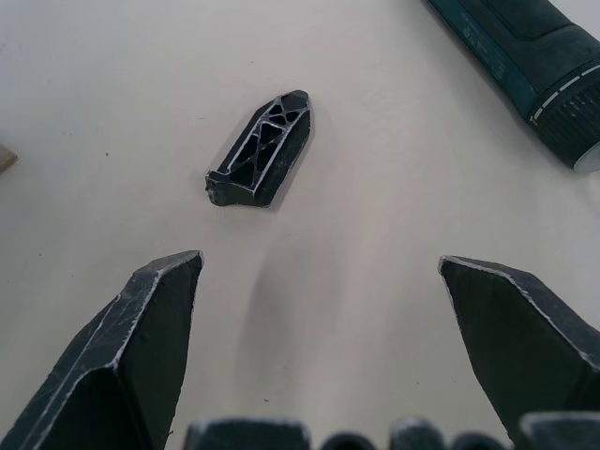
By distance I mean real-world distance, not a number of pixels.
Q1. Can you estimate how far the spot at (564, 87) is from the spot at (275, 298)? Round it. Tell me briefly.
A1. Estimated: 14 centimeters.

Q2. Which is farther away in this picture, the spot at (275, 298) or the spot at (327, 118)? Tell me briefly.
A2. the spot at (327, 118)

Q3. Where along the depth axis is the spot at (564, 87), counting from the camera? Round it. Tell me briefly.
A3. Close to 14 centimeters.

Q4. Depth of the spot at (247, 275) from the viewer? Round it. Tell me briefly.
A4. 14 centimeters or so.

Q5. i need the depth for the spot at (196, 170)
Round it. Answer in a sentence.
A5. I'd say 16 centimeters.

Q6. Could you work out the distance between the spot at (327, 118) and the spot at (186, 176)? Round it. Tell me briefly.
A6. Looks like 7 centimeters.

